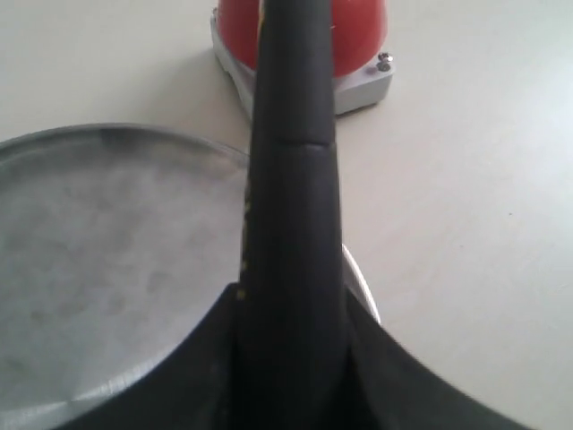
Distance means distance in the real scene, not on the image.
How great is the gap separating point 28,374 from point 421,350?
169 mm

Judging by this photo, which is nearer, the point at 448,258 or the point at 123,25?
the point at 448,258

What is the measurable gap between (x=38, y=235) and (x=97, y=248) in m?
0.030

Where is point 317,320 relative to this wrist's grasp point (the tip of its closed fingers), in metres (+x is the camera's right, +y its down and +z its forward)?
(0.004, -0.009, -0.039)

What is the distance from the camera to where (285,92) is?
0.097 metres

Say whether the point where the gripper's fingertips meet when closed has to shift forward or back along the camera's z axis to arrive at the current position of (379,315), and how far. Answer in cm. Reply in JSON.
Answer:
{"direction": "forward", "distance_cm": 8.2}

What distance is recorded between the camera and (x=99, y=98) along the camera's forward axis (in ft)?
0.871

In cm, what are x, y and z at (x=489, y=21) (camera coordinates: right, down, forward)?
(13.6, -11.5, 29.7)

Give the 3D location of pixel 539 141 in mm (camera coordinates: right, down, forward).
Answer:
(142, -30, 250)

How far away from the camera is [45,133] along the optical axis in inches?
9.59

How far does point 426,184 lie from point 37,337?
0.659 ft

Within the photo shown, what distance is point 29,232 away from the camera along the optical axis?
0.218m

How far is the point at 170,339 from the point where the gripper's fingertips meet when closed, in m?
0.097

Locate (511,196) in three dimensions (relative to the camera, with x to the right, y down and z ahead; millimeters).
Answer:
(118, 1, 233)

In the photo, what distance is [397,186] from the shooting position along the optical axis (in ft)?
0.772

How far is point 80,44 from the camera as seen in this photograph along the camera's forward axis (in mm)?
288

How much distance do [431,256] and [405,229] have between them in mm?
18

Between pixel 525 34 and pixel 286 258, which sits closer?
pixel 286 258

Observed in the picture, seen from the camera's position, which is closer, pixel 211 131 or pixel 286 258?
pixel 286 258

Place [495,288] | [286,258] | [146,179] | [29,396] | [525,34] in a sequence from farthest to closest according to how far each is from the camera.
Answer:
1. [525,34]
2. [146,179]
3. [495,288]
4. [29,396]
5. [286,258]

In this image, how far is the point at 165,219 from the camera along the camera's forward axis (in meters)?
0.223

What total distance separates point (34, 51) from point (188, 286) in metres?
0.194

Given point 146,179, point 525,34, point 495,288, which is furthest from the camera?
point 525,34

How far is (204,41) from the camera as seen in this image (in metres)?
0.289

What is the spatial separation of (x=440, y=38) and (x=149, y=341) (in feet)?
0.820

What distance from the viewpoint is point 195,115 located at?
0.259 metres

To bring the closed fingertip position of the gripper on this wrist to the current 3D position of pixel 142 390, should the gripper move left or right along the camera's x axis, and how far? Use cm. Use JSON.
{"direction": "left", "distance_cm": 2.3}
